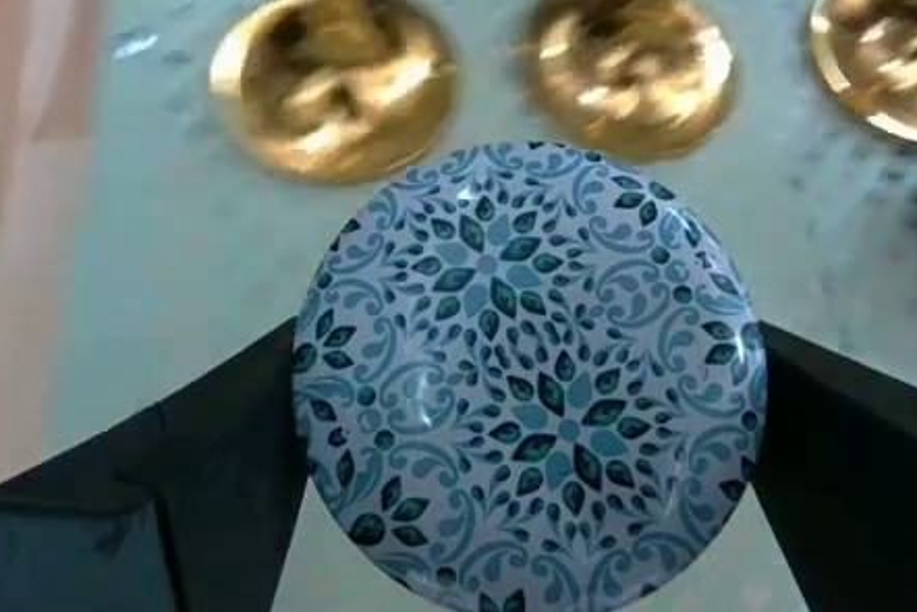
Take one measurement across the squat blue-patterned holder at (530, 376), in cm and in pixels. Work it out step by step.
Real size ≈ 5.8 cm
Edge pixels: (295, 378), (764, 378)
Apparent size = 764 - 295 = 469 px
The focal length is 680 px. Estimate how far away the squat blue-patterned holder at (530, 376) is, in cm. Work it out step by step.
Distance = focal length * real size / apparent size = 680 * 5.8 / 469 = 8.4 cm
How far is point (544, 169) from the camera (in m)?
0.092
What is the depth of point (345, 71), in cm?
18.7
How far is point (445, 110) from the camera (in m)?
0.193
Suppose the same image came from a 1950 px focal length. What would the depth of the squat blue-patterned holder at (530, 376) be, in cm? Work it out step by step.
Distance = focal length * real size / apparent size = 1950 * 5.8 / 469 = 24.1 cm
